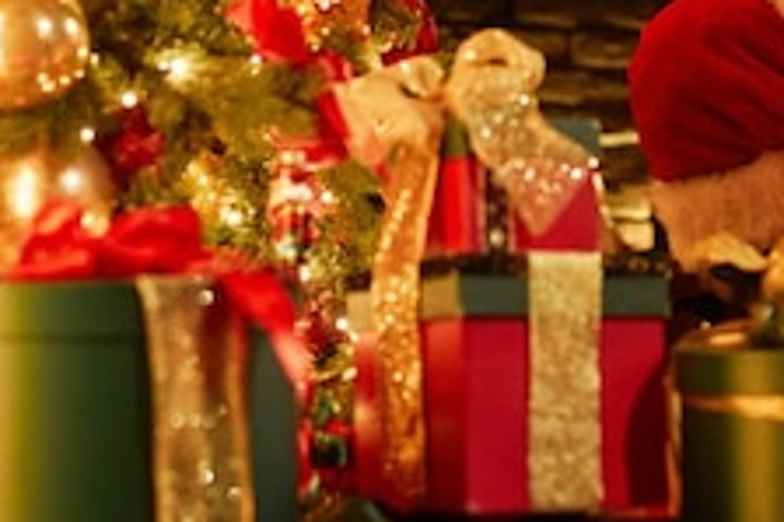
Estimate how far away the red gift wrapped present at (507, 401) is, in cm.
180.4
